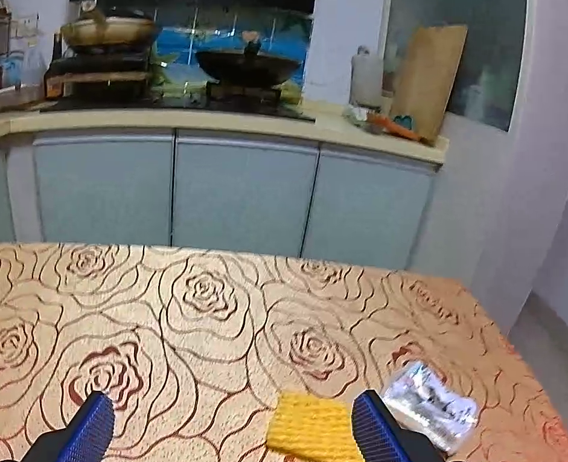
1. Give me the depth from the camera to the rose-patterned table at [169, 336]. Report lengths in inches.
approx. 11.3 in
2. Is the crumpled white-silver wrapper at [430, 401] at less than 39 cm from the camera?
yes
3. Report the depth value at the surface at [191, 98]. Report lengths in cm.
approx. 107.5 cm
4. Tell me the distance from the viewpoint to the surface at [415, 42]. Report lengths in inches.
approx. 44.1 in
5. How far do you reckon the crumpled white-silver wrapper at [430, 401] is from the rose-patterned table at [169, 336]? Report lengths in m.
approx. 0.213 m
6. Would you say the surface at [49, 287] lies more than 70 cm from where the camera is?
no
